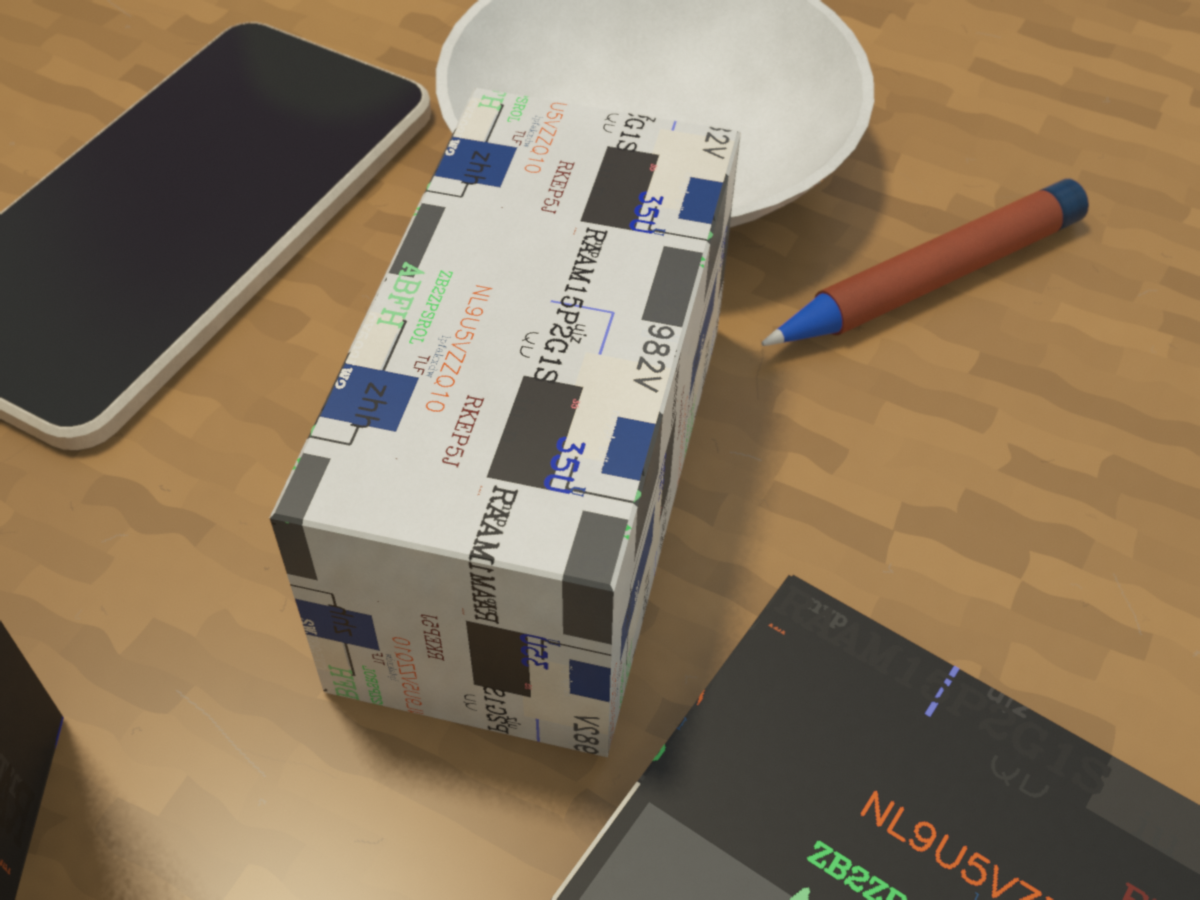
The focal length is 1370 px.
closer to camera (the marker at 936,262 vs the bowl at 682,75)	the marker
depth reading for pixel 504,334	27.2 centimeters
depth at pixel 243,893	27.1 centimeters
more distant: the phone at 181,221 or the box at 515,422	the phone
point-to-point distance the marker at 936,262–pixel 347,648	18.9 centimeters
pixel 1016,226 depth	37.5 centimeters
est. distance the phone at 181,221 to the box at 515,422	16.5 centimeters
